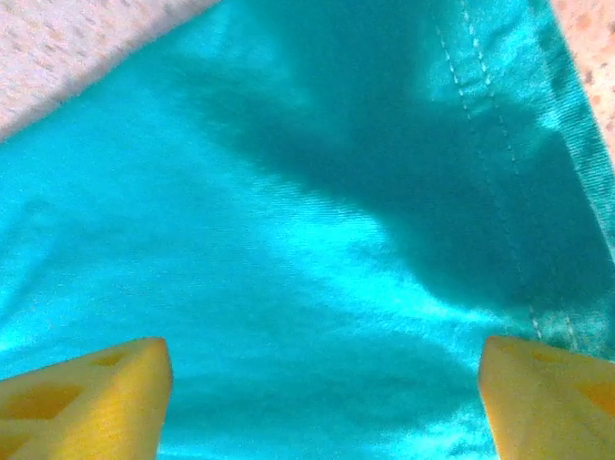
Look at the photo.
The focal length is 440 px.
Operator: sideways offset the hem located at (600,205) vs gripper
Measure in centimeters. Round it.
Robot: 6 cm to the right
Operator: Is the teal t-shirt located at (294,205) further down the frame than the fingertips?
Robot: no
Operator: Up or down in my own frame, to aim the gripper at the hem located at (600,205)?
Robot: up
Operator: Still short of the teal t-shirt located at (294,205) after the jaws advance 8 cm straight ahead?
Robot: no
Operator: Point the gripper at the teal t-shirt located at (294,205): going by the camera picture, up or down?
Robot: up
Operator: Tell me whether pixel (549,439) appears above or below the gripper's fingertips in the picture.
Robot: below
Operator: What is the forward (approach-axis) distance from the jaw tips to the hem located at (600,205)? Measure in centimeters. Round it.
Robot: 2 cm
